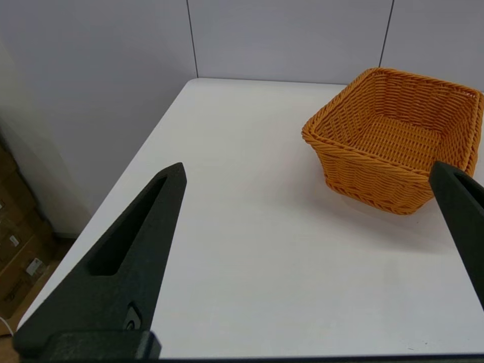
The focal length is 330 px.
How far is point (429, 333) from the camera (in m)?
0.30
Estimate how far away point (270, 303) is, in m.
0.31
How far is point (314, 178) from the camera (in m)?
0.46
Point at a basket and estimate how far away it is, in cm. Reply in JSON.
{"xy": [399, 122], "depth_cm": 59.3}
